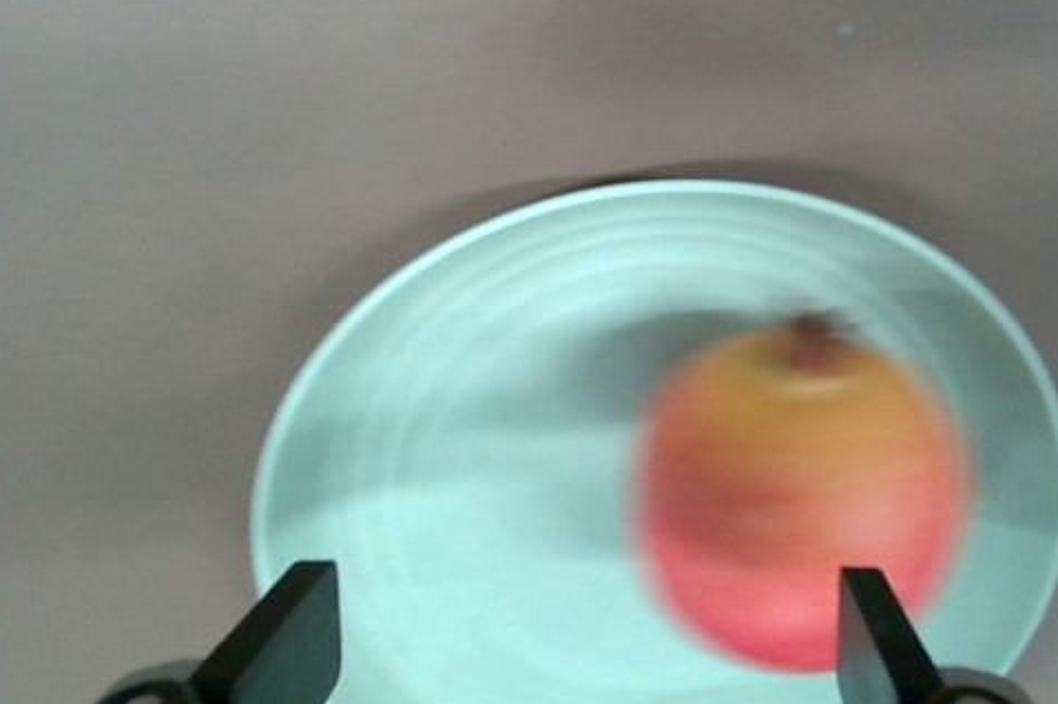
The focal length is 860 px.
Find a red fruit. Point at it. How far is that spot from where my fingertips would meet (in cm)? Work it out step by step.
Where the fingertips would meet: pixel (597, 585), depth ~ 16.4 cm
Red fruit: pixel (804, 457), depth ~ 19.0 cm
Ahead = object depth - fingertip depth = 19.0 - 16.4 = 2.6 cm
Right of the fingertips ~ 4.4 cm
Down from the fingertips ~ -1.9 cm
Total distance = sqrt(ahead**2 + right**2 + down**2) = sqrt(2.6**2 + 4.4**2 + (-1.9)**2) = 5.5 cm
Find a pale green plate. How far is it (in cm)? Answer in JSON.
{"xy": [450, 457], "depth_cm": 24.4}
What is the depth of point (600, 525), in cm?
25.7
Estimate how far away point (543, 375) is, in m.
0.239
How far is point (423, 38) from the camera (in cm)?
20.9
